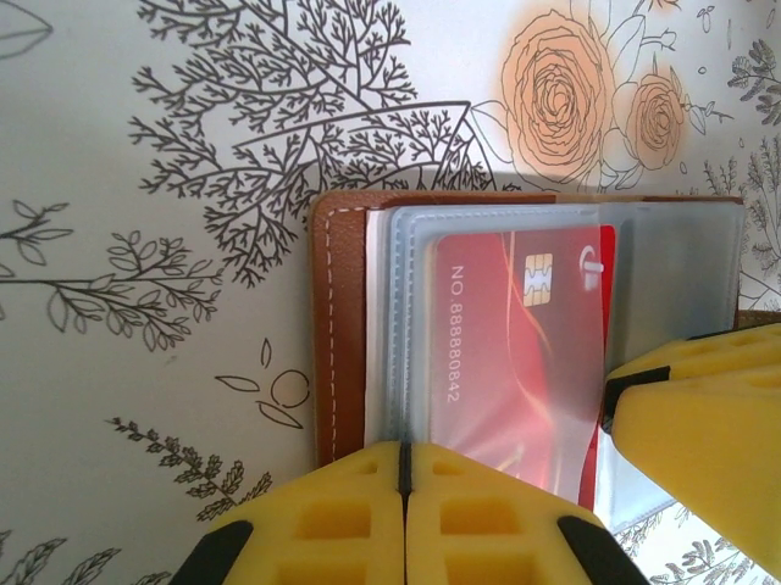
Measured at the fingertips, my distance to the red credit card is 41 mm.
